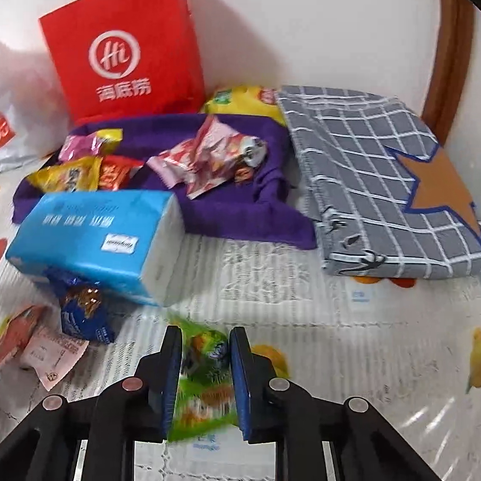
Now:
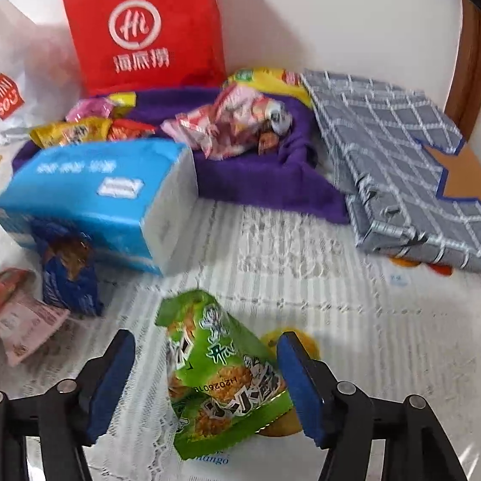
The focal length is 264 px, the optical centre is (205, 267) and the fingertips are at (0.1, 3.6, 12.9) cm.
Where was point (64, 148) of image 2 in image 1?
[63, 195]
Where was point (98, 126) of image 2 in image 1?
[90, 166]
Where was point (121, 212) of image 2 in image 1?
[122, 266]
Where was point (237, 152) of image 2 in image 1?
[218, 183]
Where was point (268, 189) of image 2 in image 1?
[244, 224]
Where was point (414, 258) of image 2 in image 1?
[376, 276]
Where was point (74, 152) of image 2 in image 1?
[73, 201]
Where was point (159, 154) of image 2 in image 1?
[148, 206]
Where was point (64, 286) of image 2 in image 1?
[82, 323]
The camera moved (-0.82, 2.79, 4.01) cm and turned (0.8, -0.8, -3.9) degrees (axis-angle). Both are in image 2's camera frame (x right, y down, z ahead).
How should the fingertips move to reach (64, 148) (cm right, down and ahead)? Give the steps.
Match in image 1: (63, 195)
Lens distortion: too large to triangulate
Depth by eye: about 18.4 cm
Right of the camera: about -12.0 cm
Down from the camera: about -10.2 cm
From the fingertips = (right, down, depth) - fingertips = (-12.0, -10.2, 18.4) - (0.1, 3.6, 12.9) = (-12.1, -13.8, 5.5) cm
Between the fingers? no
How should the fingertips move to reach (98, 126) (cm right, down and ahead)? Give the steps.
Match in image 1: (90, 166)
Lens distortion: too large to triangulate
Depth by eye: about 23.8 cm
Right of the camera: about -11.6 cm
Down from the camera: about -15.2 cm
From the fingertips = (right, down, depth) - fingertips = (-11.6, -15.2, 23.8) - (0.1, 3.6, 12.9) = (-11.7, -18.8, 10.9) cm
Between the fingers? no
